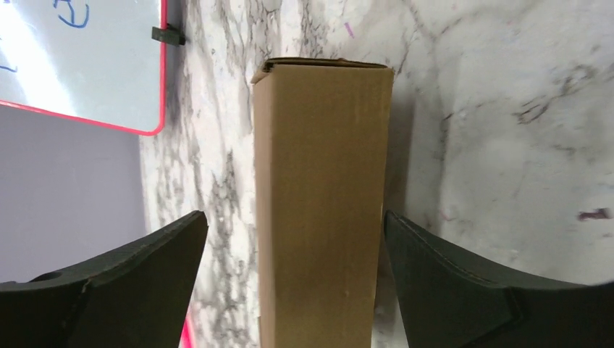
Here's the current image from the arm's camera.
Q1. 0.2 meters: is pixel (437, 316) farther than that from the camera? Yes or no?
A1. no

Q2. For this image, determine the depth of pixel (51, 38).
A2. 0.358 meters

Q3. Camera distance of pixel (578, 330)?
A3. 0.048 meters

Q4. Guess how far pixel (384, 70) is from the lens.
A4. 0.123 meters

